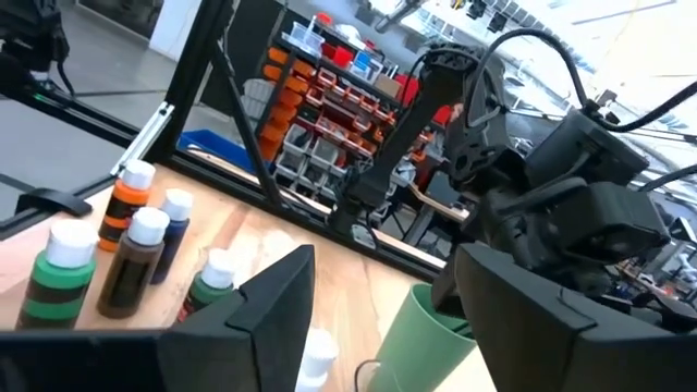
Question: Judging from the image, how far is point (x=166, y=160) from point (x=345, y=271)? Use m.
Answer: Around 0.367 m

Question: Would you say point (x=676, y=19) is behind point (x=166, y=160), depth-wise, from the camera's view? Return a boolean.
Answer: True

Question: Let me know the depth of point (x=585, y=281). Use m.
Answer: Around 0.236 m

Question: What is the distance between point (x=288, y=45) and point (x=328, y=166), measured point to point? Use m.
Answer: Around 0.845 m

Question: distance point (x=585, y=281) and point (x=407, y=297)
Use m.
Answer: Around 0.166 m

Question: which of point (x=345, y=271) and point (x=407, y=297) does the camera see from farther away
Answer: Point (x=345, y=271)

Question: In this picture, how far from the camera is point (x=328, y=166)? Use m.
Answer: Around 2.309 m

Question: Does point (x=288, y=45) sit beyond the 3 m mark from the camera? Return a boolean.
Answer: False

